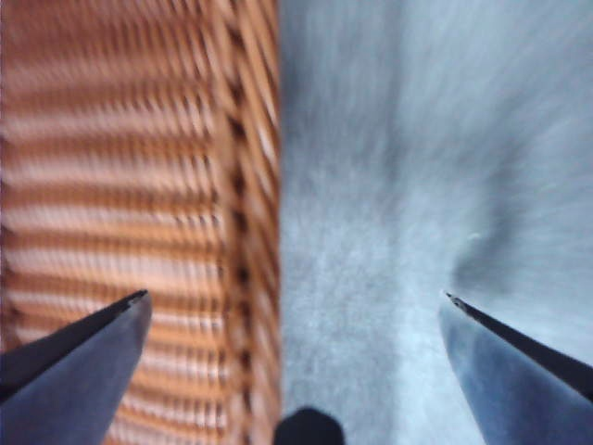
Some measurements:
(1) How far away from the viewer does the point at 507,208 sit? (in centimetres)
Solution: 13.5 centimetres, roughly.
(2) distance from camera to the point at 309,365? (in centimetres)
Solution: Roughly 16.8 centimetres from the viewpoint.
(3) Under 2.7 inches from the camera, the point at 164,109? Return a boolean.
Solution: false
